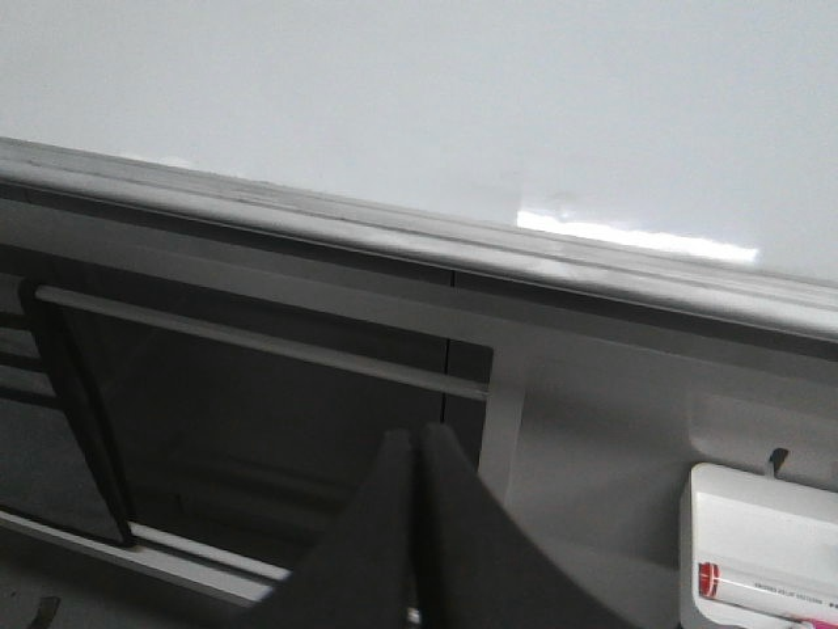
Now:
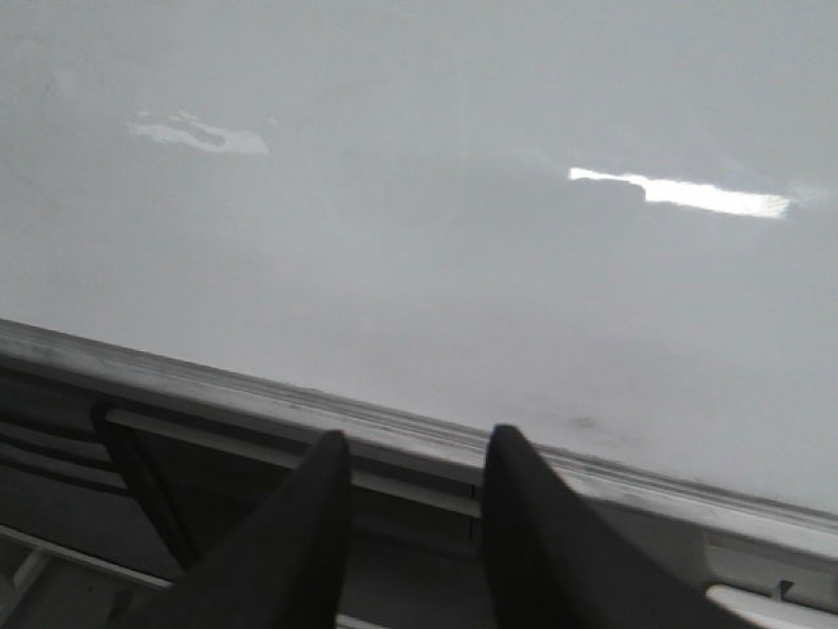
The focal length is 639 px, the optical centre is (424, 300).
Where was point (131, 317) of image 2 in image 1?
[66, 111]
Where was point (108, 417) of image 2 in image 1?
[37, 294]
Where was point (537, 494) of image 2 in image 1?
on the gripper
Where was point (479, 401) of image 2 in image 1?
[448, 183]
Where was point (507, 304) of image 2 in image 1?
[482, 67]
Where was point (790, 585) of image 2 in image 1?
[785, 454]
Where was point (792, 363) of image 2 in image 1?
[791, 109]
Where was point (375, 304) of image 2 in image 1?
[336, 79]
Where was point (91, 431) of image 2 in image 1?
[17, 313]
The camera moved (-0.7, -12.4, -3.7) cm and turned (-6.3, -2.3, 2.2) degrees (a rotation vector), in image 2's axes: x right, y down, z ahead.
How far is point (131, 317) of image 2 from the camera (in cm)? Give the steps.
Match in image 1: (66, 111)
Lens distortion: small
Corrected for the turn = (66, 111) rotated by (6.3, 2.3, -2.2) degrees = (78, 51)
Parallax in y = 51 - 317 = -266 px
Pixels from centre = 51 - 300 = -249 px
Depth = (focal length * move down - pixels from centre * move ahead) / parallax = (639 * (-12.4) - (-249) * (-3.7)) / (-266) = (-7923.6 - 921.3) / (-266) = -8844.9 / (-266) = 33.3 cm
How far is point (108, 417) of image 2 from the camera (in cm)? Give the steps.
Match in image 1: (37, 294)
Lens distortion: small
Corrected for the turn = (37, 294) rotated by (6.3, 2.3, -2.2) degrees = (68, 239)
Parallax in y = 239 - 417 = -178 px
Pixels from centre = 239 - 300 = -61 px
Depth = (focal length * move down - pixels from centre * move ahead) / parallax = (639 * (-12.4) - (-61) * (-3.7)) / (-178) = (-7923.6 - 225.7) / (-178) = -8149.3 / (-178) = 45.8 cm
